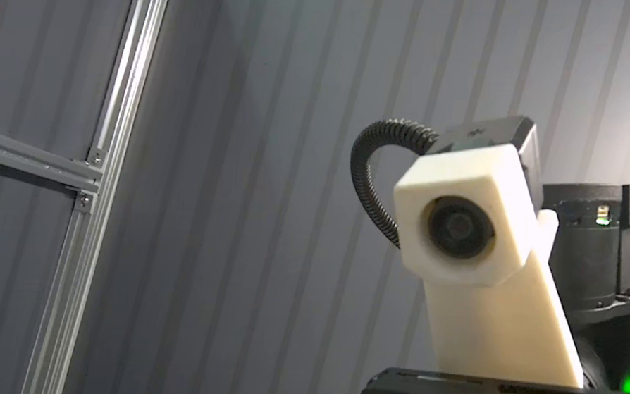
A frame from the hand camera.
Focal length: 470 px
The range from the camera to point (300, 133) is 0.73 m.
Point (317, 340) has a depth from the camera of 0.68 m.
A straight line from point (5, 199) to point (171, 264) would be 0.21 m long.
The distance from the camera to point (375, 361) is 0.65 m.
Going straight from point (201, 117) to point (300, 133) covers 0.16 m.
